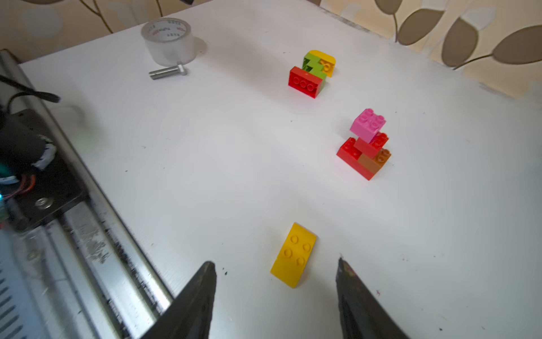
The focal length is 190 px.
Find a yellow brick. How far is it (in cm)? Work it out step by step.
Pixel: (293, 255)
Endpoints: (281, 249), (307, 262)
Span in pixels = sqrt((307 - 281)**2 + (262 - 249)**2) = 29 px
True span ~ 3.3 cm
Depth = focal length * true span / span in pixels = 190 * 3.3 / 29 = 21.6 cm
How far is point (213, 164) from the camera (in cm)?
29.3
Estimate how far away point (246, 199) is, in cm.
26.8
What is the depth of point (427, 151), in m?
0.338
